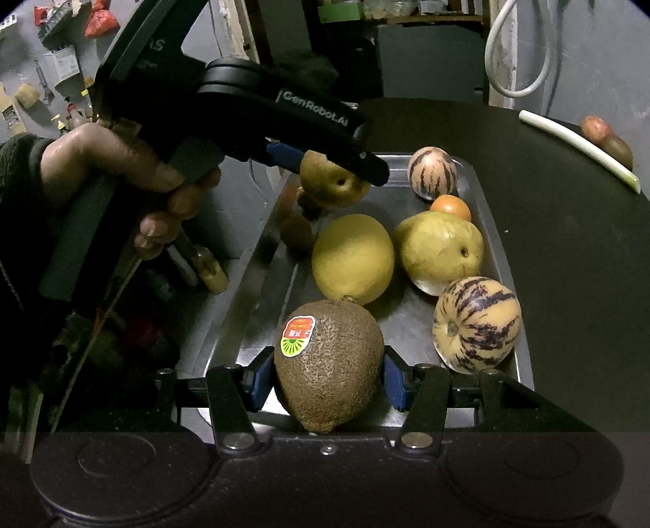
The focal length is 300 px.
[request] The fuzzy brown kiwi @ (328, 365) — depth? Roughly is fine.
[reply] approx. 12 centimeters
[request] Depth-wise, how much farther is the yellow lemon @ (352, 257) than the surface at (173, 73)? Roughly is fine.
[reply] approx. 8 centimeters
[request] Farther one, the surface at (143, 184) or the yellow pear @ (440, 247)?
[reply] the yellow pear @ (440, 247)
[request] the depth at the surface at (217, 251)? Roughly is fine.
[reply] approx. 140 centimeters
[request] Distance of the surface at (354, 357) from the lens? Roughly is fine.
[reply] approx. 12 centimeters
[request] Please compare the surface at (263, 204) and the surface at (146, 189) and say which is nearer to the camera.
[reply] the surface at (146, 189)
